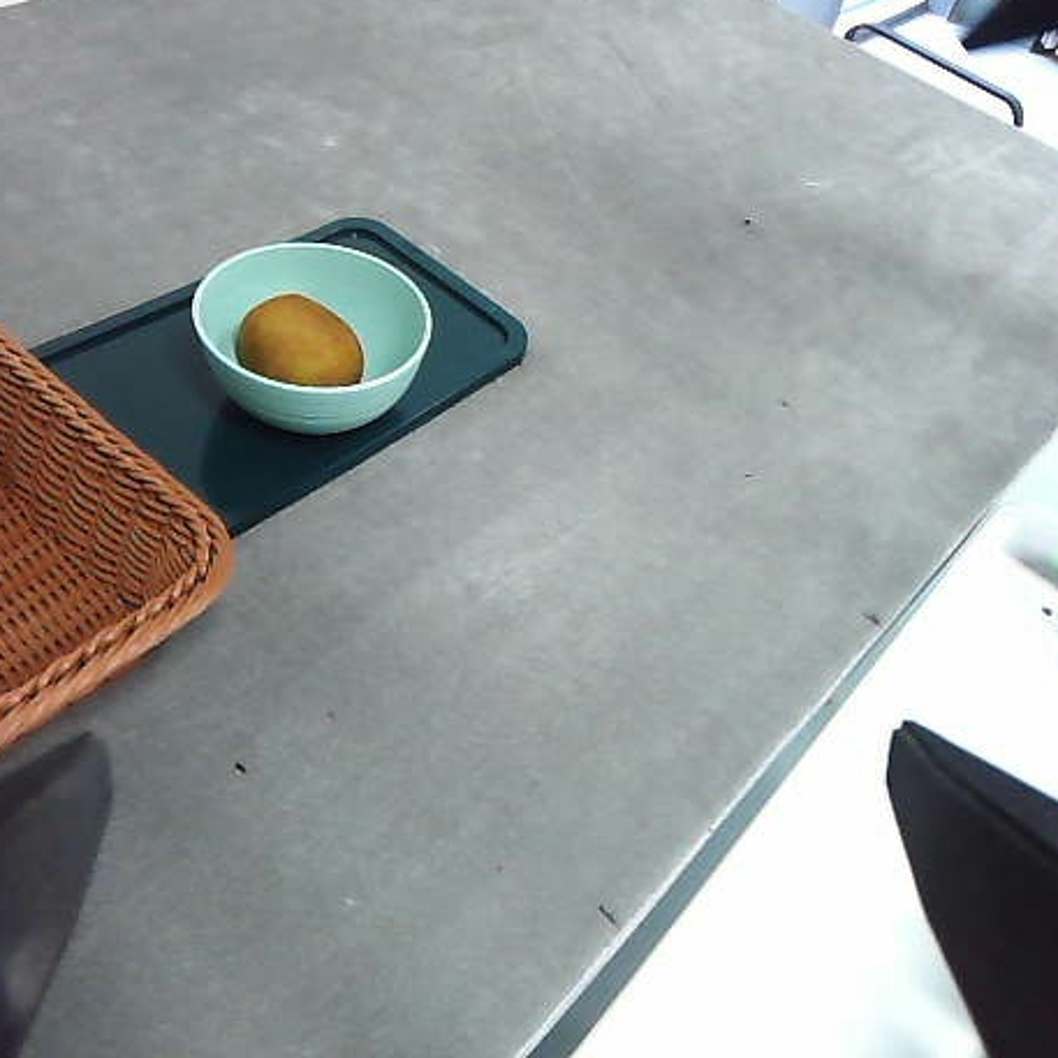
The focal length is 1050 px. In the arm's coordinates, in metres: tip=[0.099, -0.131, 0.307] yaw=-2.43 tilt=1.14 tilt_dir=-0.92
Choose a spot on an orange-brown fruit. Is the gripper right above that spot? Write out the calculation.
Orange-brown fruit: at (297, 336)
Where the gripper would land: below the image
Error right in the image ≈ -0.076 m
Error up in the image ≈ 0.373 m
Image right, in the arm's axes = (cos(yaw), sin(yaw)) = (cos(-2.43), sin(-2.43)) = (-0.757, -0.653)
Image up, in the arm's axes = (-sin(yaw), cos(yaw)) = (0.653, -0.757)
Move = error right × image right + error up × image up = -0.076 × (-0.757, -0.653) + 0.373 × (0.653, -0.757) = (0.301, -0.233) m
Target = tip + move = (0.099, -0.131) + (0.301, -0.233) = (0.400, -0.364) m
Distance to move = √(0.301² + (-0.233)²) = 0.381 m
Lined up (within 0.02 m)? 0.381 ≥ 0.02, so no
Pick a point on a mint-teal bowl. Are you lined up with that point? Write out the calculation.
Mint-teal bowl: at (320, 401)
Where the gripper would land: below the image
Error right in the image ≈ -0.060 m
Error up in the image ≈ 0.337 m
Image right, in the arm's axes = (cos(yaw), sin(yaw)) = (cos(-2.43), sin(-2.43)) = (-0.757, -0.653)
Image up, in the arm's axes = (-sin(yaw), cos(yaw)) = (0.653, -0.757)
Move = error right × image right + error up × image up = -0.060 × (-0.757, -0.653) + 0.337 × (0.653, -0.757) = (0.265, -0.216) m
Target = tip + move = (0.099, -0.131) + (0.265, -0.216) = (0.364, -0.347) m
Distance to move = √(0.265² + (-0.216)²) = 0.342 m
Lined up (within 0.02 m)? 0.342 ≥ 0.02, so no
